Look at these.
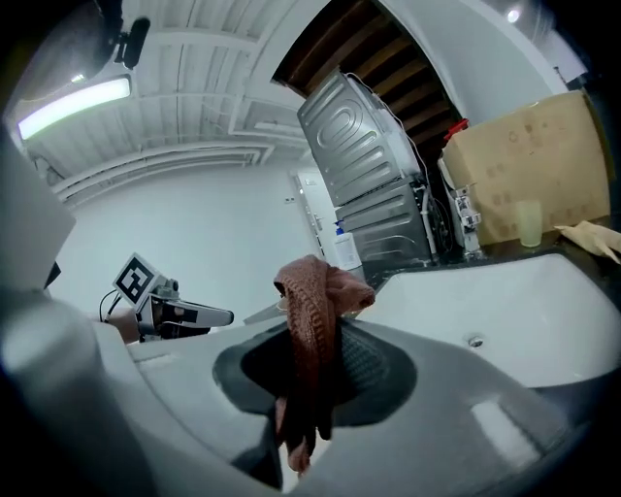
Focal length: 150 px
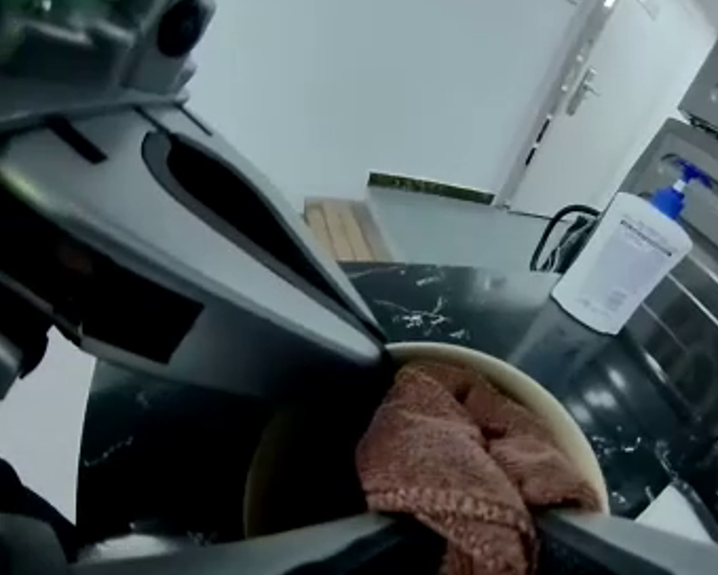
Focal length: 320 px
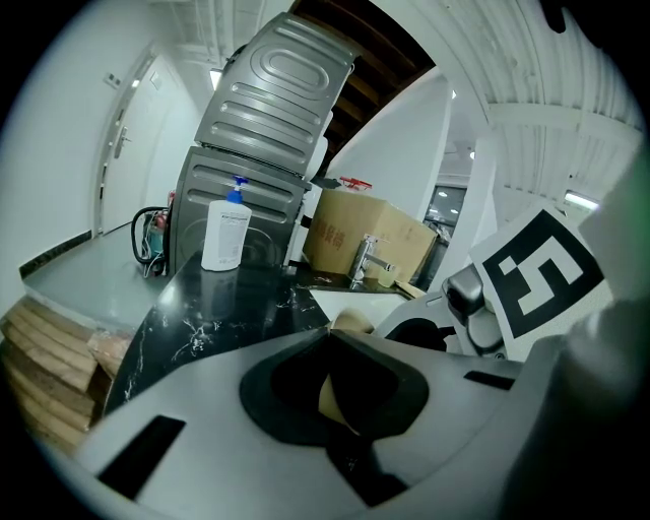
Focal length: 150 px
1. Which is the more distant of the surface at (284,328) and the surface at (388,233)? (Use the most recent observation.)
The surface at (388,233)
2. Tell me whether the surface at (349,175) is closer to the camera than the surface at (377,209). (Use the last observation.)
No
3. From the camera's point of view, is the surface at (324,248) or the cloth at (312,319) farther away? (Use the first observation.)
The surface at (324,248)
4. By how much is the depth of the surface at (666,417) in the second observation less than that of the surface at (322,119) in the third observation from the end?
2.0 feet
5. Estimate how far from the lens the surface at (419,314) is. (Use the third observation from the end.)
0.7 feet
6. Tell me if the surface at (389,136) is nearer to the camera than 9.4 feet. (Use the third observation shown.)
Yes
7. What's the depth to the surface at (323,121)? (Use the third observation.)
1.8 feet
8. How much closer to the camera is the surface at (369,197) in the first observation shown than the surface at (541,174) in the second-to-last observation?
4.2 feet
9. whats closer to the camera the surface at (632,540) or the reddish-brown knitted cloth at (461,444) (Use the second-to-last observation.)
The surface at (632,540)
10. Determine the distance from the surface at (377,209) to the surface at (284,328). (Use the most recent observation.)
1.7 feet
